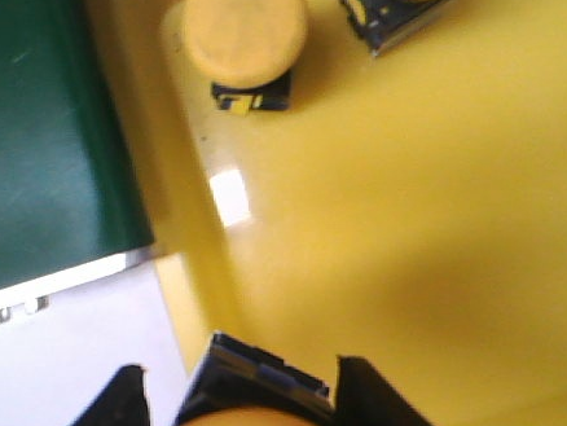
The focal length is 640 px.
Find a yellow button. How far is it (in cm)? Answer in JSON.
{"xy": [246, 13], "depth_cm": 19.1}
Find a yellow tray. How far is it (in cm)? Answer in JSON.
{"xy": [451, 225], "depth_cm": 26.4}
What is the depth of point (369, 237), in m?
0.266
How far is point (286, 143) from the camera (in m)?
0.266
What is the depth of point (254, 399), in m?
0.113
